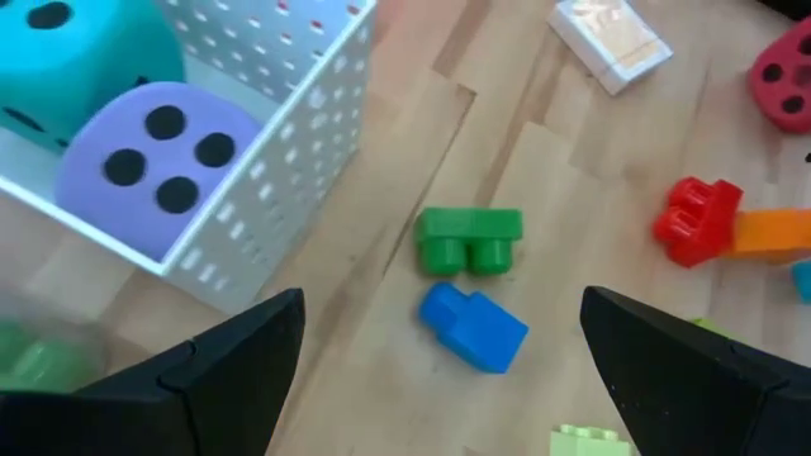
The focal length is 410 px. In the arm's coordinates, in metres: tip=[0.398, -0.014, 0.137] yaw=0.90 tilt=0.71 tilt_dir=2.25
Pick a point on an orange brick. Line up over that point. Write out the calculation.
Orange brick: at (773, 232)
Where the gripper would land: (381, 345)
Gap right in the picture ≈ 0.279 m
Gap up in the picture ≈ 0.078 m
Picture right, in the arm's axes = (cos(yaw), sin(yaw)) = (cos(0.90), sin(0.90)) = (0.622, 0.783)
Picture up, in the arm's axes = (-sin(yaw), cos(yaw)) = (-0.783, 0.622)
Move = gap right * picture right + gap up * picture up = 0.279 * (0.622, 0.783) + 0.078 * (-0.783, 0.622) = (0.112, 0.267) m
Target = tip + move = (0.398, -0.014) + (0.112, 0.267) = (0.510, 0.253) m
Length of the move = sqrt(0.112^2 + 0.267^2) = 0.290 m
Lined up already (within 0.02 m)? 0.290 >= 0.02, so no
